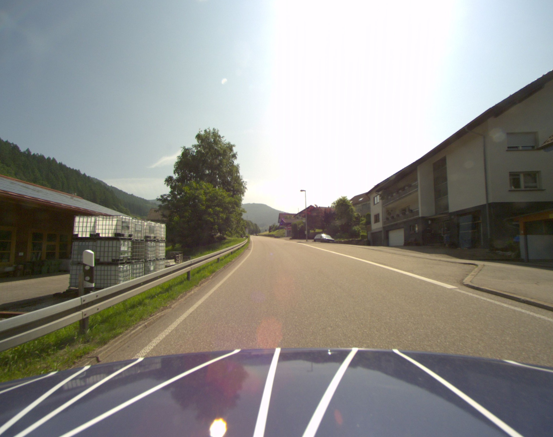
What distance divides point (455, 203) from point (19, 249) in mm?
34120

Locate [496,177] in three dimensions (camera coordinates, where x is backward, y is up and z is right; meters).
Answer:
(-15.43, 2.69, 14.81)

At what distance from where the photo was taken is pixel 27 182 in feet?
79.2

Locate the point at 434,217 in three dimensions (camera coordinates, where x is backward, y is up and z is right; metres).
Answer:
(-20.33, 0.04, 14.08)

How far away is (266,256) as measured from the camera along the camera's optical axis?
16.1 m

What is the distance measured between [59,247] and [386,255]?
27.2m

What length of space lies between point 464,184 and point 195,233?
2597 centimetres

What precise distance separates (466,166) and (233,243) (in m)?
23.2

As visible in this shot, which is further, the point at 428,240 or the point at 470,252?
the point at 428,240

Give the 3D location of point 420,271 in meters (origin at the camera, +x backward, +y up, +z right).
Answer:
(-8.92, -2.14, 5.73)

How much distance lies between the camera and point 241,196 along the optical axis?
37810 millimetres

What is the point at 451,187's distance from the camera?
1949cm

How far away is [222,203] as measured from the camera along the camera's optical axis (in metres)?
30.1

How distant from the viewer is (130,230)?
11.4 metres

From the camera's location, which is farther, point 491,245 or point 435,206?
point 435,206

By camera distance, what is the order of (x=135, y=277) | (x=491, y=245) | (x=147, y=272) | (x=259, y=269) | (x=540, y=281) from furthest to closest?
(x=491, y=245) > (x=147, y=272) > (x=135, y=277) > (x=259, y=269) > (x=540, y=281)

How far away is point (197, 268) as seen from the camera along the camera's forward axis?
25.3 ft

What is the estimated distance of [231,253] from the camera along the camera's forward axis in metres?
14.7

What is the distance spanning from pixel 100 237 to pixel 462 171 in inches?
965

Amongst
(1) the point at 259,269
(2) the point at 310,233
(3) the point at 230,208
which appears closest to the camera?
(1) the point at 259,269

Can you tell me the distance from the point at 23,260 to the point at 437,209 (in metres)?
34.9

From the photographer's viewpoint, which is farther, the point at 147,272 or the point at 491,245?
the point at 491,245

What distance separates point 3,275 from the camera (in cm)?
1579
